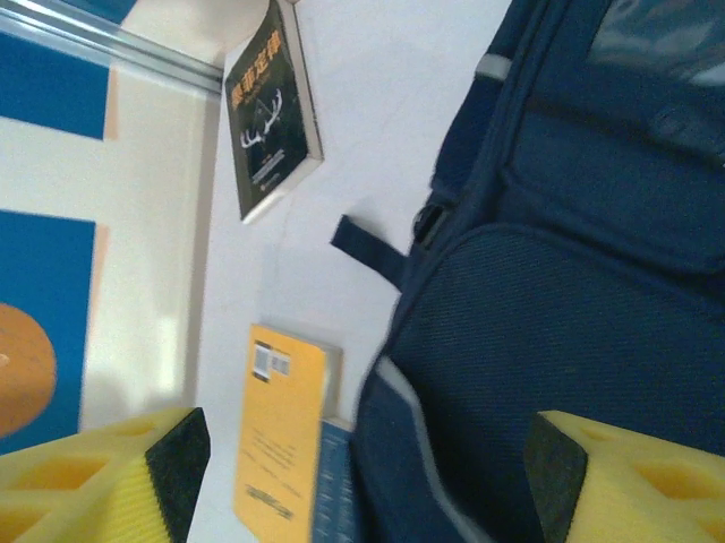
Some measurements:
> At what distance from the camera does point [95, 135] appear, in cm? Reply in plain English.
Its depth is about 57.2 cm.
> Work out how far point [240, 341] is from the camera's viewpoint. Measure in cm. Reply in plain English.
Depth: 51.8 cm.
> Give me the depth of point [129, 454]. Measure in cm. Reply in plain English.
Approximately 7.0 cm.
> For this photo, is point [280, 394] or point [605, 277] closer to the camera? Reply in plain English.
I'd say point [605, 277].
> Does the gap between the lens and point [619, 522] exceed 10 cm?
nope
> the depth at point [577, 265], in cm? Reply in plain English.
Estimated at 16.8 cm.
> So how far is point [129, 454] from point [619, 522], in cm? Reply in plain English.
My estimate is 7.4 cm.
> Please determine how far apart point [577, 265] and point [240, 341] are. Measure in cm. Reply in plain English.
My estimate is 42.3 cm.
